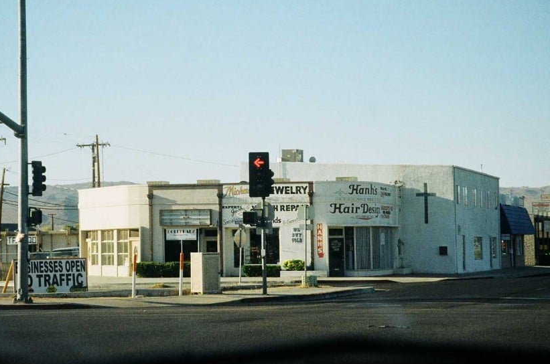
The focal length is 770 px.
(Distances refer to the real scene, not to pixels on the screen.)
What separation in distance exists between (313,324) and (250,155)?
39.5 ft

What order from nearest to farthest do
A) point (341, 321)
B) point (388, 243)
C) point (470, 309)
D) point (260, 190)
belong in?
1. point (341, 321)
2. point (470, 309)
3. point (260, 190)
4. point (388, 243)

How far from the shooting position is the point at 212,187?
136ft

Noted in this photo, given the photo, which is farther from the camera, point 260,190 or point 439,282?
point 439,282

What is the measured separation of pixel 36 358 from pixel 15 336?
262 centimetres

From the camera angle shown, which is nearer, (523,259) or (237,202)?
(237,202)

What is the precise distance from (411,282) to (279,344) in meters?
26.5

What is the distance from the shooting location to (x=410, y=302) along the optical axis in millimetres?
20523

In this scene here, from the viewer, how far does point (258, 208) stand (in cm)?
2618

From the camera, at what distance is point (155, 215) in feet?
137

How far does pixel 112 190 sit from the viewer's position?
43517 millimetres

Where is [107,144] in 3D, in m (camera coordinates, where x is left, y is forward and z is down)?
(14.80, 68.33, -3.28)

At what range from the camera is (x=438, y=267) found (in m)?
45.6

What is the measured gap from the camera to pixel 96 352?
10322 mm

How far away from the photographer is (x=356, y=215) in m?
41.1

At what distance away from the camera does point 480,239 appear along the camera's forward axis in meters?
52.2

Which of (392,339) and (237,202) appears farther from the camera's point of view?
(237,202)

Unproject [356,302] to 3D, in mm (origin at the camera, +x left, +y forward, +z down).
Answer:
(-2222, 21187, 3315)

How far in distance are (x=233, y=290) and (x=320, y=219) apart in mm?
12627

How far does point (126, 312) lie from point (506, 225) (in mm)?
44758

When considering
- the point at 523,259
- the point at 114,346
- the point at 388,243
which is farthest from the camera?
the point at 523,259

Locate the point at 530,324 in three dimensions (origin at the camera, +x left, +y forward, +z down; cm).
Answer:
(-447, 1355, 251)

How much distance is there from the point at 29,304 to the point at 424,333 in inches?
531
